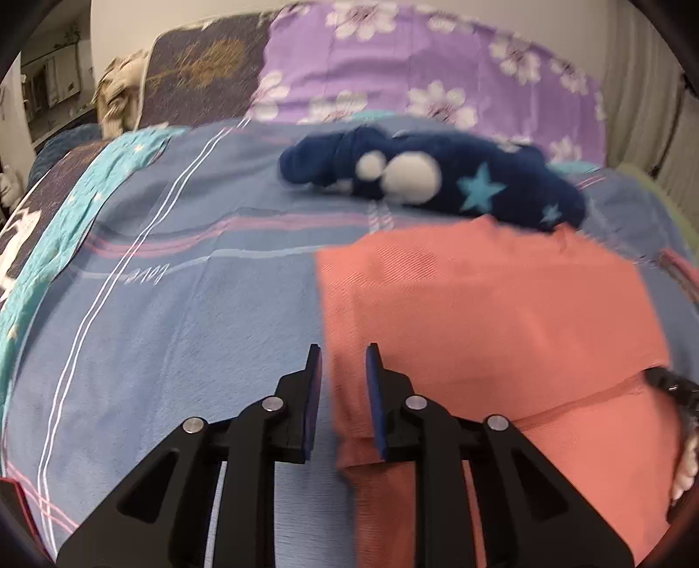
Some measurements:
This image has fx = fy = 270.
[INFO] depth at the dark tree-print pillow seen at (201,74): 622mm
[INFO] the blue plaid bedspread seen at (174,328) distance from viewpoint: 176mm
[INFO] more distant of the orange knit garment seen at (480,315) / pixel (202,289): pixel (202,289)
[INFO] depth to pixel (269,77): 659mm
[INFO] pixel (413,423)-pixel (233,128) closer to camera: pixel (413,423)
